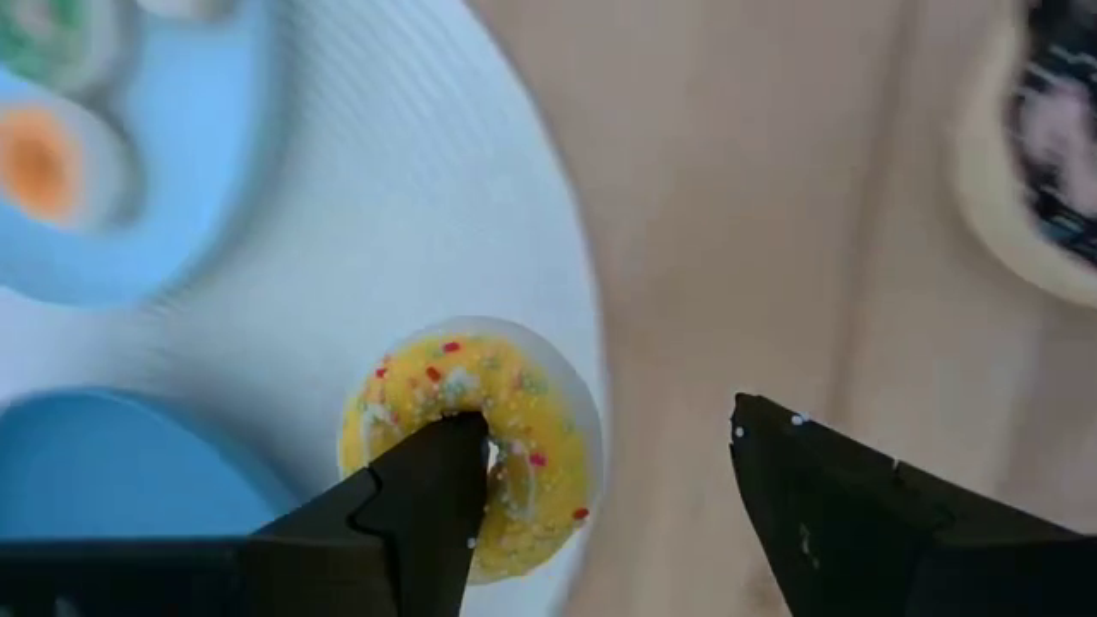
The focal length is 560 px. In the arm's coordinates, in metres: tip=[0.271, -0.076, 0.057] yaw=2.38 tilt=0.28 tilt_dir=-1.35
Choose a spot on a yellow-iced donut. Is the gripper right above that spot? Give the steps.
Yellow-iced donut: at (467, 371)
Where the gripper would land: (604, 410)
Error right in the picture ≈ -0.021 m
Error up in the picture ≈ 0.012 m
Picture right, in the arm's axes = (cos(yaw), sin(yaw)) = (cos(2.38), sin(2.38)) = (-0.724, 0.690)
Picture up, in the arm's axes = (-sin(yaw), cos(yaw)) = (-0.690, -0.724)
Move = error right × picture right + error up × picture up = -0.021 × (-0.724, 0.690) + 0.012 × (-0.690, -0.724) = (0.007, -0.023) m
New position = tip + move = (0.271, -0.076) + (0.007, -0.023) = (0.278, -0.099) m
Distance to move = √(0.007² + (-0.023)²) = 0.024 m
Lined up (within 0.02 m)? 0.024 ≥ 0.02, so no
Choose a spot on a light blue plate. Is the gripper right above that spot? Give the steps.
Light blue plate: at (192, 100)
Where the gripper would land: (604, 410)
Error right in the picture ≈ -0.162 m
Error up in the picture ≈ 0.078 m
Picture right, in the arm's axes = (cos(yaw), sin(yaw)) = (cos(2.38), sin(2.38)) = (-0.724, 0.690)
Picture up, in the arm's axes = (-sin(yaw), cos(yaw)) = (-0.690, -0.724)
Move = error right × picture right + error up × picture up = -0.162 × (-0.724, 0.690) + 0.078 × (-0.690, -0.724) = (0.063, -0.168) m
New position = tip + move = (0.271, -0.076) + (0.063, -0.168) = (0.334, -0.244) m
Distance to move = √(0.063² + (-0.168)²) = 0.179 m
Lined up (within 0.02 m)? 0.179 ≥ 0.02, so no
